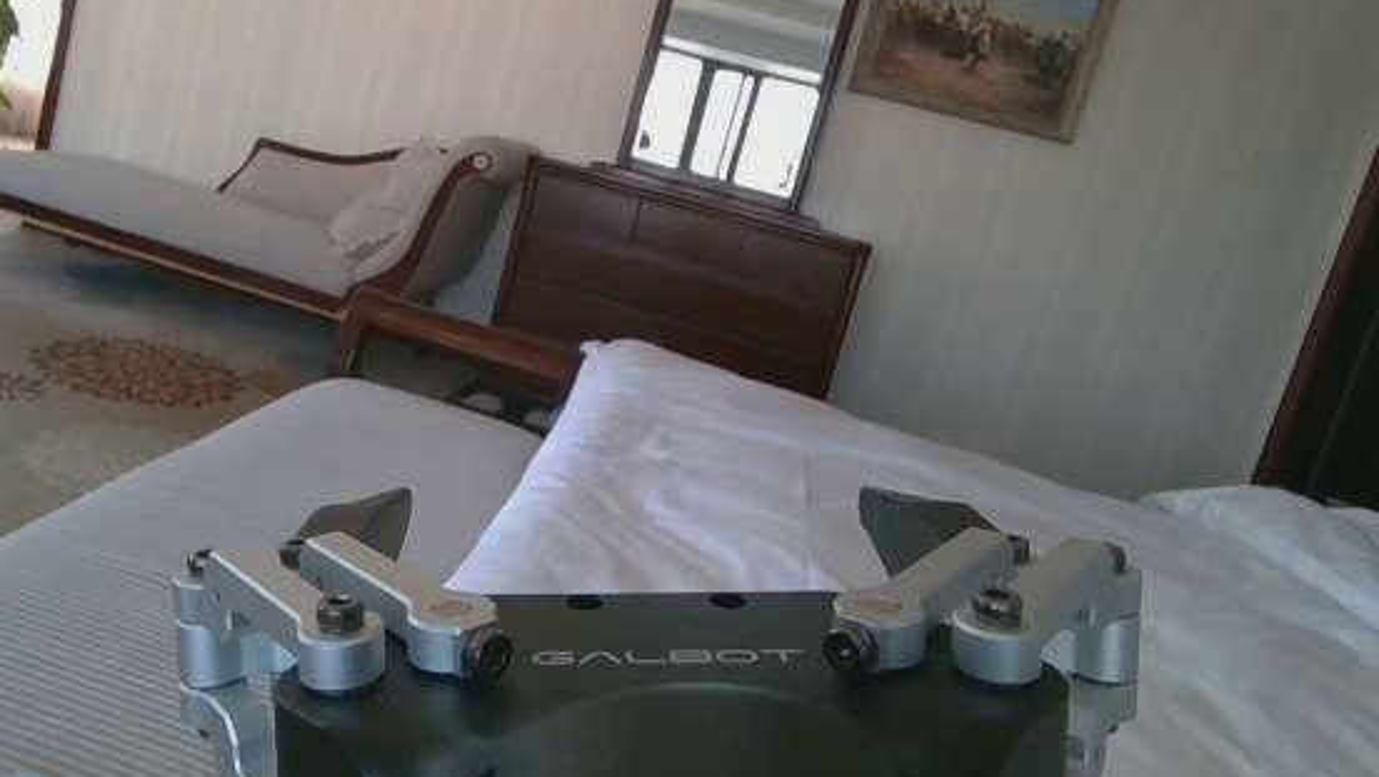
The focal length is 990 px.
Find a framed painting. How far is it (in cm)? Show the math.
Location: (993, 33)
Opposite edges: (869, 2), (1096, 59)
Size in pixels = √((1096 - 869)² + (59 - 2)²) = 234 px
Physical size ≈ 81.6 cm
Distance from the camera = focal length × physical size / size in pixels = 990 × 81.6 / 234 = 345.2 cm
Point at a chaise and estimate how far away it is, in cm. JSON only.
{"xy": [208, 206], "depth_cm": 351.4}
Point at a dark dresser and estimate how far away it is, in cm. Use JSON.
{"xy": [680, 273], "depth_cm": 327.2}
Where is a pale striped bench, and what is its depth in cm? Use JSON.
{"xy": [83, 573], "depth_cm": 96.3}
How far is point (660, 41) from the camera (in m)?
3.627
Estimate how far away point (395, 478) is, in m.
1.403
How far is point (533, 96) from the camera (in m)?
3.777
